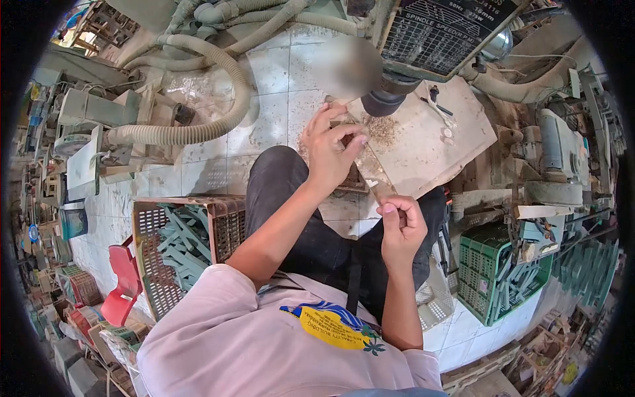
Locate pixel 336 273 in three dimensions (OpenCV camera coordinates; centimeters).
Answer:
(3.5, 15.7, 42.8)

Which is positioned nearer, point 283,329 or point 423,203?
point 283,329

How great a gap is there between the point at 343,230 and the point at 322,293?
51.1 centimetres

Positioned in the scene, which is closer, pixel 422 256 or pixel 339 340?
pixel 339 340

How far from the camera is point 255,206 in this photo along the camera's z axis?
492 millimetres

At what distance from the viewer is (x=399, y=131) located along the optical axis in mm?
358

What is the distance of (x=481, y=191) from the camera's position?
81.7cm

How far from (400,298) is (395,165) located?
0.814 feet

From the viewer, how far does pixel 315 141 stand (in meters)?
0.325

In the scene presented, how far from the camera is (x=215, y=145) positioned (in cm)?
87.1

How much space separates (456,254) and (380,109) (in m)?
0.951

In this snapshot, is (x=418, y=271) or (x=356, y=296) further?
(x=418, y=271)

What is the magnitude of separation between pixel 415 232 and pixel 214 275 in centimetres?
33.2

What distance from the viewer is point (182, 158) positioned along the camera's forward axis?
2.883ft

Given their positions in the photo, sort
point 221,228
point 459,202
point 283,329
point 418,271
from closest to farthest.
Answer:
point 283,329 < point 418,271 < point 221,228 < point 459,202

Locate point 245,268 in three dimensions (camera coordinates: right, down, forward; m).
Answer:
(-0.135, 0.120, 0.338)

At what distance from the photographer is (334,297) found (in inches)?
14.94

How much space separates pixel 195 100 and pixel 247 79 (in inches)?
12.80

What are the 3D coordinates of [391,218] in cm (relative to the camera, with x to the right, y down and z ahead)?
(10.8, 2.5, 29.8)

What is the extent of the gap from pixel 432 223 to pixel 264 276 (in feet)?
1.378

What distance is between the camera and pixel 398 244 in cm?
29.4

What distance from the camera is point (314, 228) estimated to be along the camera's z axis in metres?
0.485

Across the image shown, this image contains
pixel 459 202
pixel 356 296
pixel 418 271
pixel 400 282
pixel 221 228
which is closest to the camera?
pixel 400 282
